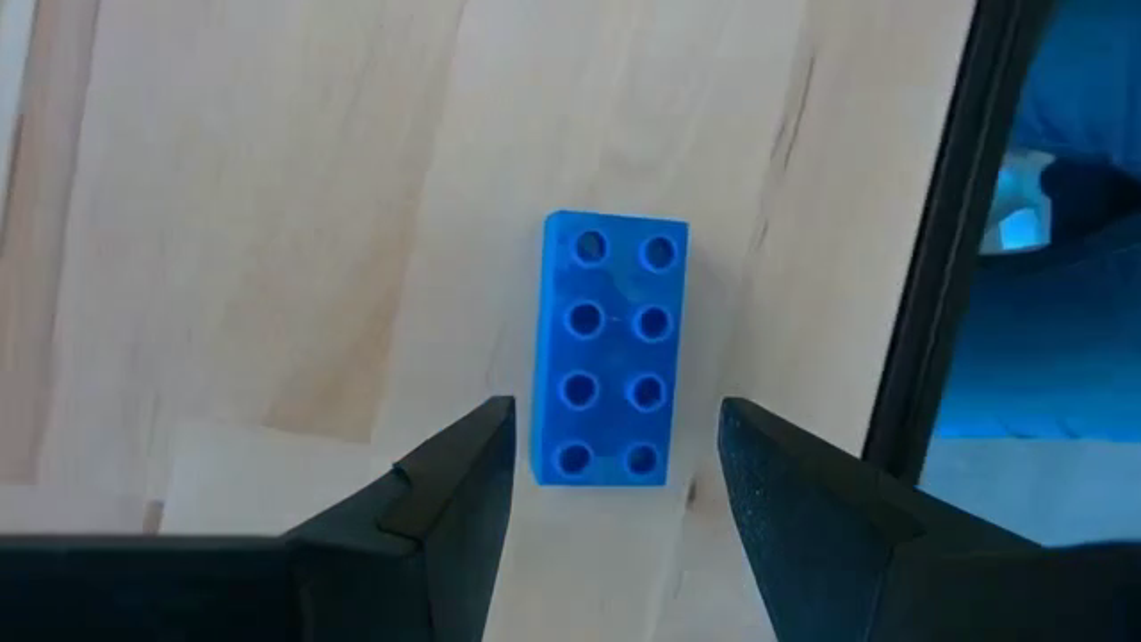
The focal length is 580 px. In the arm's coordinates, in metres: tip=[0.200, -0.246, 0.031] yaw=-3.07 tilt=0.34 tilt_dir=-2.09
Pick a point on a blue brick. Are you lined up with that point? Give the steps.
Blue brick: pixel (612, 348)
Where the gripper would land: (598, 402)
Gap right in the picture ≈ 0.003 m
Gap up in the picture ≈ 0.013 m
Picture right, in the arm's axes = (cos(yaw), sin(yaw)) = (cos(-3.07), sin(-3.07)) = (-0.997, -0.072)
Picture up, in the arm's axes = (-sin(yaw), cos(yaw)) = (0.072, -0.997)
Move = gap right · picture right + gap up · picture up = 0.003 · (-0.997, -0.072) + 0.013 · (0.072, -0.997) = (-0.002, -0.013) m
New position = tip + move = (0.200, -0.246) + (-0.002, -0.013) = (0.198, -0.259) m
Distance to move = √((-0.002)² + (-0.013)²) = 0.013 m
Lined up (within 0.02 m)? 0.013 < 0.02, so yes
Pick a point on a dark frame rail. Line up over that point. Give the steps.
Dark frame rail: pixel (936, 268)
Where the gripper would land: (598, 402)
Gap right in the picture ≈ 0.109 m
Gap up in the picture ≈ 0.032 m
Picture right, in the arm's axes = (cos(yaw), sin(yaw)) = (cos(-3.07), sin(-3.07)) = (-0.997, -0.072)
Picture up, in the arm's axes = (-sin(yaw), cos(yaw)) = (0.072, -0.997)
Move = gap right · picture right + gap up · picture up = 0.109 · (-0.997, -0.072) + 0.032 · (0.072, -0.997) = (-0.106, -0.040) m
New position = tip + move = (0.200, -0.246) + (-0.106, -0.040) = (0.094, -0.286) m
Distance to move = √((-0.106)² + (-0.040)²) = 0.113 m
Lined up before moving (within 0.02 m)? 0.113 ≥ 0.02, so no
